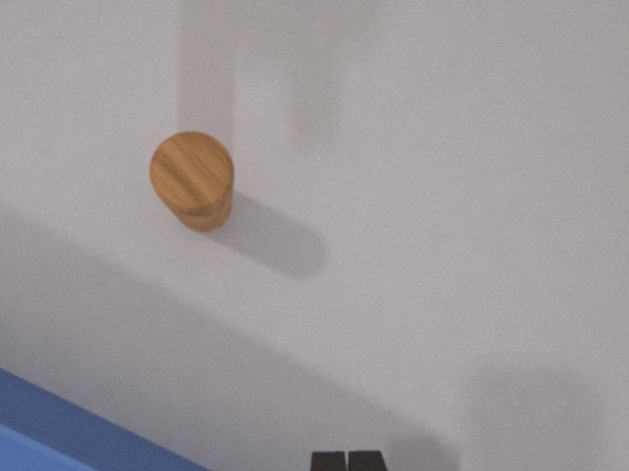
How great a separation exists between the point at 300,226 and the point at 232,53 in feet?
0.243

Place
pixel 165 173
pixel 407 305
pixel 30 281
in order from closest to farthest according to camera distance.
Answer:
pixel 165 173, pixel 30 281, pixel 407 305

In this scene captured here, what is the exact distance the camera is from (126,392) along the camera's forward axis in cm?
18.9

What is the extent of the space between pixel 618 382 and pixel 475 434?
0.070 meters

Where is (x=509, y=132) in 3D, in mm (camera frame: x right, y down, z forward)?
(84, -44, 222)

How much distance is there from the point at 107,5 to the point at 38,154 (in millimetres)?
63

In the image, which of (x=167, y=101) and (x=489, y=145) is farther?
(x=489, y=145)

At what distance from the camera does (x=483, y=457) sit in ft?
0.691

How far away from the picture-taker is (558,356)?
21.9 cm

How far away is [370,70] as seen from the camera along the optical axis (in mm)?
213

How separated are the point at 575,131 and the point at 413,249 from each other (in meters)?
0.092

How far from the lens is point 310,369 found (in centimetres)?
20.1

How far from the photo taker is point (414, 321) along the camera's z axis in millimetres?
210

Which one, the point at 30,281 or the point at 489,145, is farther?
the point at 489,145

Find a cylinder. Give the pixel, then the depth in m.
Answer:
[194, 179], 0.129 m

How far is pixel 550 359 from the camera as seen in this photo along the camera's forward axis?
0.219 meters

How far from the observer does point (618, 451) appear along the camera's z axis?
0.726 ft

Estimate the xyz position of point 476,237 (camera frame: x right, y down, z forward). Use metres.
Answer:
(0.068, 0.001, 0.217)
